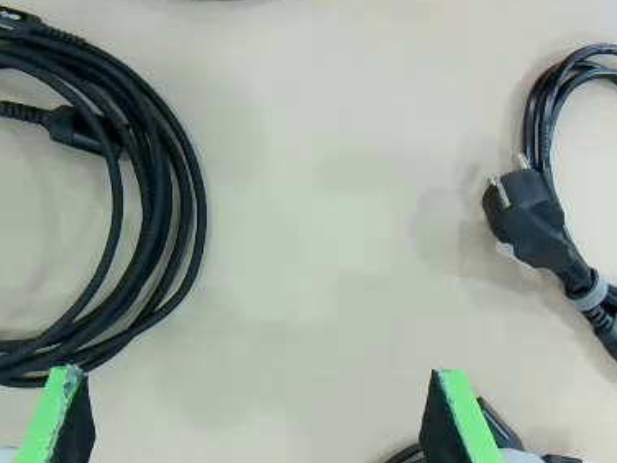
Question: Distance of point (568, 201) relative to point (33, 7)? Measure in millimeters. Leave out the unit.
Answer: 285

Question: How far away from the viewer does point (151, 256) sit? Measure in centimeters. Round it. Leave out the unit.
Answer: 23

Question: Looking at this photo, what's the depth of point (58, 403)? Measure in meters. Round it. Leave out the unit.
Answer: 0.11

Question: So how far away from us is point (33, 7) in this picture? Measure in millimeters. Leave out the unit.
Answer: 235

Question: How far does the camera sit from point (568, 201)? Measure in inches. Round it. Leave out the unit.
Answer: 12

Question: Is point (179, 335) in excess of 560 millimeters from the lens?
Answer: No

